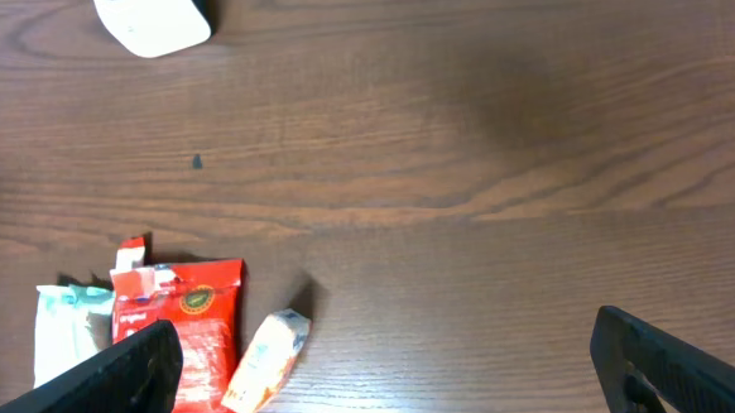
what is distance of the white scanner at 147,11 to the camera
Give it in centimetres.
37.8 centimetres

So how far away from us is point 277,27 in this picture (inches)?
16.2 inches

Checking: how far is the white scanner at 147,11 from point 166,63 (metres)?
0.059 metres

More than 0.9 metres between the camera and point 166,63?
No

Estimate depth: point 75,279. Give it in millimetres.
403 millimetres

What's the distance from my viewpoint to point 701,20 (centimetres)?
34.0 centimetres

